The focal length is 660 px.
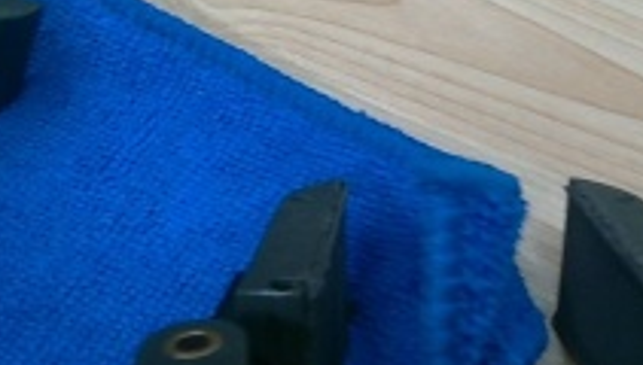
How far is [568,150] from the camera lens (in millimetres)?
119

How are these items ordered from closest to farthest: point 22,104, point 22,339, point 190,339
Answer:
point 190,339 → point 22,339 → point 22,104

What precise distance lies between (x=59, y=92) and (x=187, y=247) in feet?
0.137

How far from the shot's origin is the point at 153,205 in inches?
4.21

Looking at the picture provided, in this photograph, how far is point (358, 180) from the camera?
102 mm

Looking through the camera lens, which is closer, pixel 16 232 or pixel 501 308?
pixel 501 308

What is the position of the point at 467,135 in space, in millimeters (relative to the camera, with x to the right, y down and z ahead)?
(28, -9, 124)

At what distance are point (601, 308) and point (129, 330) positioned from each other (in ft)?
0.215

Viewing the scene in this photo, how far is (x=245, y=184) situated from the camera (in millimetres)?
106

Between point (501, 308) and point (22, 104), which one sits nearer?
point (501, 308)

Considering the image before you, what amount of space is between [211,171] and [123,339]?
0.094 ft

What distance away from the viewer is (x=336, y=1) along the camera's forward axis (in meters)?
0.143

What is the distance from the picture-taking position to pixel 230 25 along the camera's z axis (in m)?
0.146

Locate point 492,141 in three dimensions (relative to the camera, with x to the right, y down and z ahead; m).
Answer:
(0.032, -0.008, 0.122)

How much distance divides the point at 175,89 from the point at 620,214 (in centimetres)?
7.7

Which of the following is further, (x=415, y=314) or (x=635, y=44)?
(x=635, y=44)

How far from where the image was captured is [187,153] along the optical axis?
11.2cm

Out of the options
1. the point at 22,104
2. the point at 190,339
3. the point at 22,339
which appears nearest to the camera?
the point at 190,339

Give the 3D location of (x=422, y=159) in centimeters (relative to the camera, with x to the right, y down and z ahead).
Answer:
(1.6, -0.3, 10.0)

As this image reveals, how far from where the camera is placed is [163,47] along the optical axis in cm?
12.7

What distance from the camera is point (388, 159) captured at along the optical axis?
0.333ft

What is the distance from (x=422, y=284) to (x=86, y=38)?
81 mm

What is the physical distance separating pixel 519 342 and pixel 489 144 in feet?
0.144
